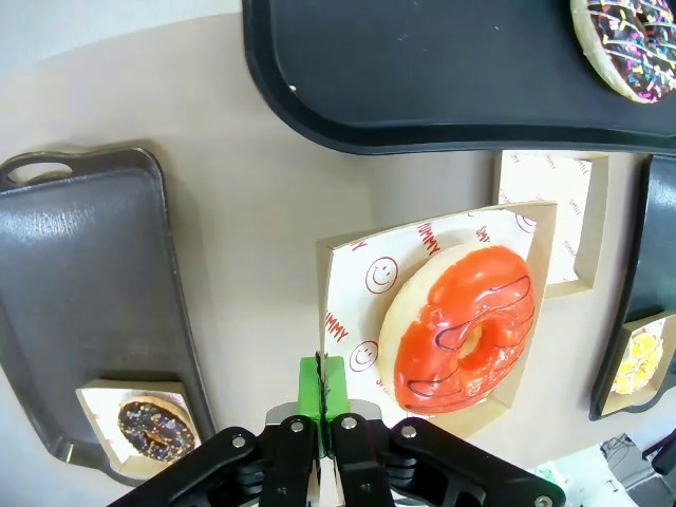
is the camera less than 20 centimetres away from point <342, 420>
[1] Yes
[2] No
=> 1
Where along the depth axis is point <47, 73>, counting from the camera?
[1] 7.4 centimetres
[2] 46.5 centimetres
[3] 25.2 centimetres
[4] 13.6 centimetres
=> 3
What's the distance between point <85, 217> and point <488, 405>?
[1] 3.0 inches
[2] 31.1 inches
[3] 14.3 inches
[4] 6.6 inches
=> 3
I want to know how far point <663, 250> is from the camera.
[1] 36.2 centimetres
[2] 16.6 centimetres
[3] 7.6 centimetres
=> 1
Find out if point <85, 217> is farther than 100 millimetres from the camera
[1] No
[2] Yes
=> 2
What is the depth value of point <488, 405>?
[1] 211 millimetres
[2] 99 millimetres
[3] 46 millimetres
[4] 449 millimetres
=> 1
